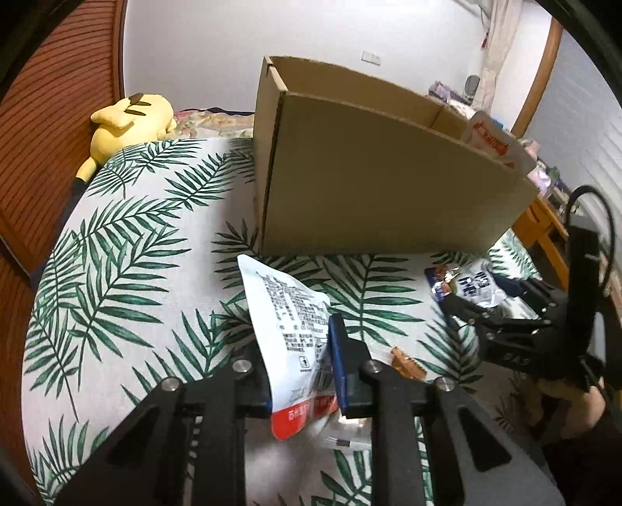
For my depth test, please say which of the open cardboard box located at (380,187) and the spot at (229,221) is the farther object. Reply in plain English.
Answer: For the open cardboard box located at (380,187) versus the spot at (229,221), the deeper object is the spot at (229,221).
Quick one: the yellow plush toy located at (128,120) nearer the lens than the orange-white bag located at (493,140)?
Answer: No.
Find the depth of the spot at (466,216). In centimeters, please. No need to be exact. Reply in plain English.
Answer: The spot at (466,216) sits 19 cm from the camera.
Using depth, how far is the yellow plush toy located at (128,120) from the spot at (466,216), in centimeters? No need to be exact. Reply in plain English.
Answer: A straight line from the yellow plush toy located at (128,120) to the spot at (466,216) would be 88 cm long.
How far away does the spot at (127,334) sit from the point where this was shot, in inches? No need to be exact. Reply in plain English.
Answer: The camera is separated from the spot at (127,334) by 5 in.
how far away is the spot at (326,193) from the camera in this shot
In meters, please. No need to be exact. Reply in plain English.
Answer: The spot at (326,193) lies at roughly 0.14 m from the camera.
